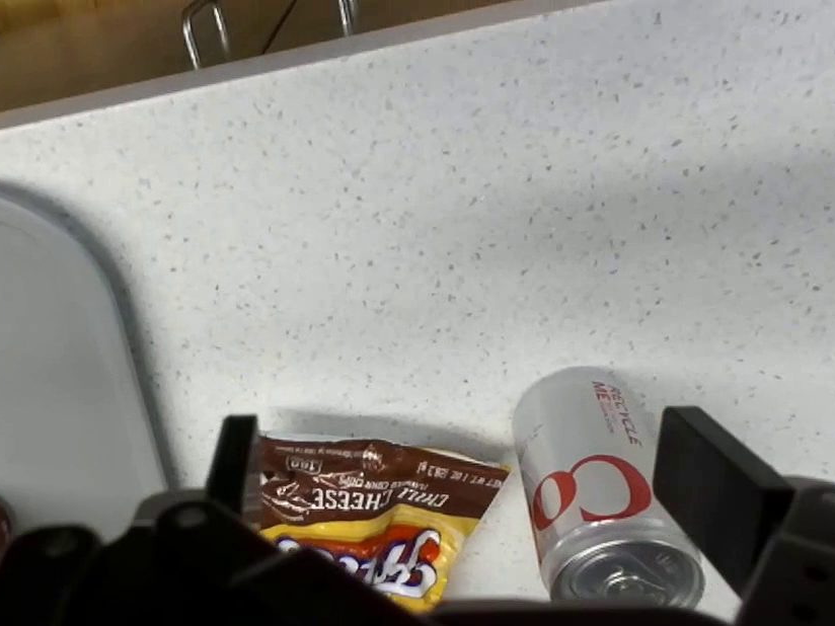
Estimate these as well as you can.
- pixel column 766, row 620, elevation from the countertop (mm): 233
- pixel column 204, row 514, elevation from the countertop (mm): 208
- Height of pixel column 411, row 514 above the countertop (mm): 22
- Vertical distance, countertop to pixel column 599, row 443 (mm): 56
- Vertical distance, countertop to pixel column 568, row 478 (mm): 70
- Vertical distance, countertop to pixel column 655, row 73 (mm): 0
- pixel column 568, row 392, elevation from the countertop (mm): 19
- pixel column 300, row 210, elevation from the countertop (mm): 0
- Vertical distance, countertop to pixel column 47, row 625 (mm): 234
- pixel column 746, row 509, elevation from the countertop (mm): 192
